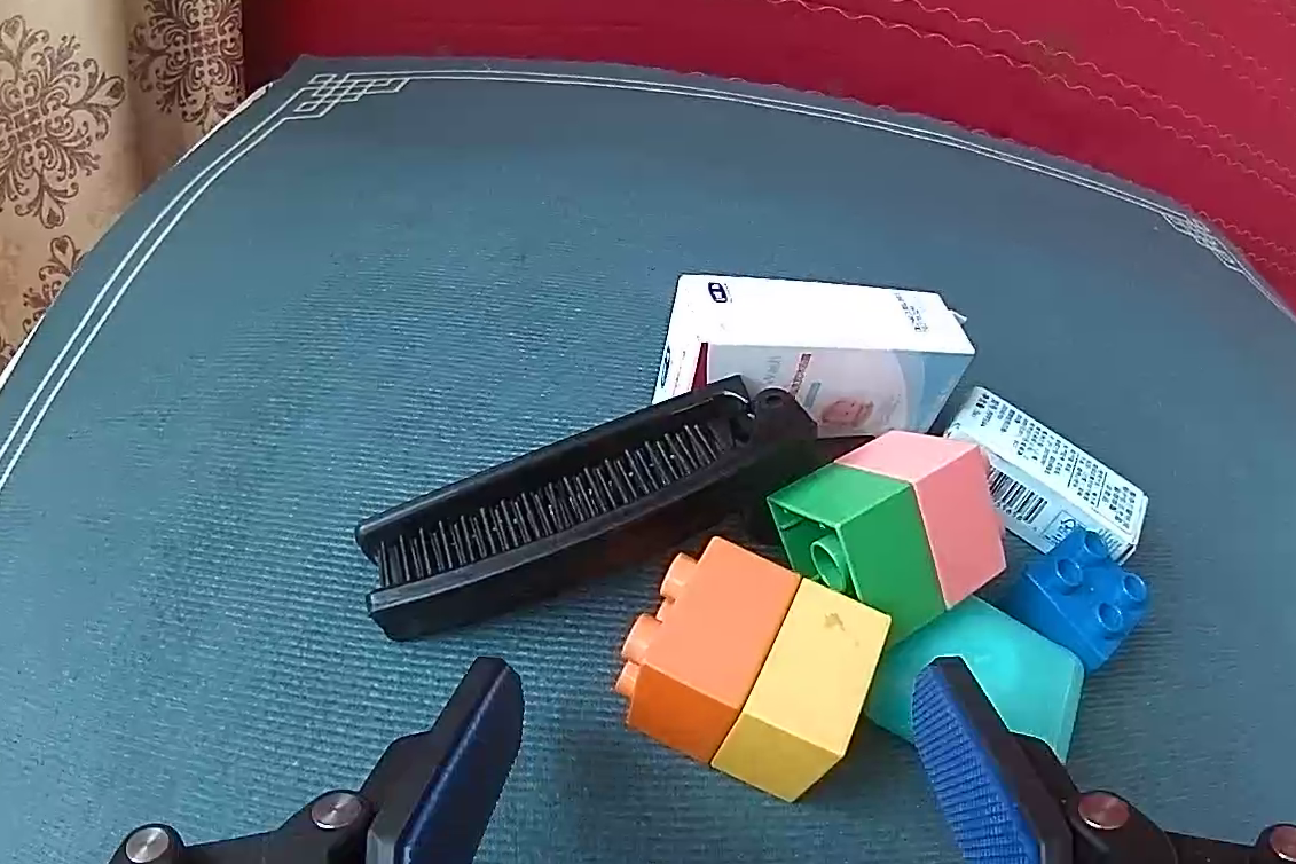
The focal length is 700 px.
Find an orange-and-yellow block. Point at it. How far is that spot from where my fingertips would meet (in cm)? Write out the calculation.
Where the fingertips would meet: at (710, 670), depth ≈ 13.1 cm
Orange-and-yellow block: at (753, 669), depth ≈ 11.8 cm
Ahead = object depth - fingertip depth = 11.8 - 13.1 = -1.3 cm
Right of the fingertips ≈ 0.7 cm
Down from the fingertips ≈ -0.4 cm
Total distance = √(ahead² + right² + down²) = √((-1.3)² + 0.7² + (-0.4)²) = 1.5 cm
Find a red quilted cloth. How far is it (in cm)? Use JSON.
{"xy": [1135, 13], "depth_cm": 45.4}
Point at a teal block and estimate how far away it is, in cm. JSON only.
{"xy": [1026, 674], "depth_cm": 14.3}
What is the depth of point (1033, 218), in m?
0.36
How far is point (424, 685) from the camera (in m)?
0.13
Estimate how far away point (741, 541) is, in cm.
17.0
